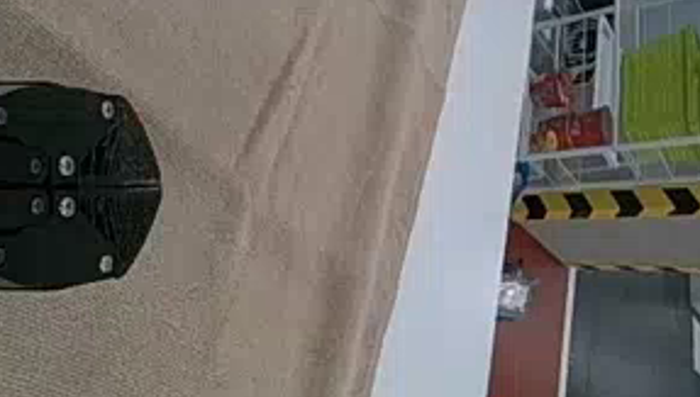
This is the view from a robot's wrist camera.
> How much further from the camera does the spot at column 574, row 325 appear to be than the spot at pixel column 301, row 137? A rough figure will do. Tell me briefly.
269 cm behind.
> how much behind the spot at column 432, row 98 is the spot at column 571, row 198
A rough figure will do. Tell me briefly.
It's 177 cm farther away.
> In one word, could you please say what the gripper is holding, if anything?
Nothing
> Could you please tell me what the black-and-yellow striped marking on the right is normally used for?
It is normally used to warn people of a hazard or an edge.
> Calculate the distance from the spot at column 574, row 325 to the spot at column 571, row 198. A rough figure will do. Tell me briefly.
Roughly 112 cm in a straight line.
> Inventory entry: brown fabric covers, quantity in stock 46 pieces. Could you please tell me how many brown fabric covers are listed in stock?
The entry lists 46 pieces in stock.
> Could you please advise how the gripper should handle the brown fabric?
Please pinch a raised fold gently and lift it slowly so that the fabric doesn't snag.
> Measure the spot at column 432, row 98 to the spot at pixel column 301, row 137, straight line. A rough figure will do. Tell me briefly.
Around 18 cm, point to point.
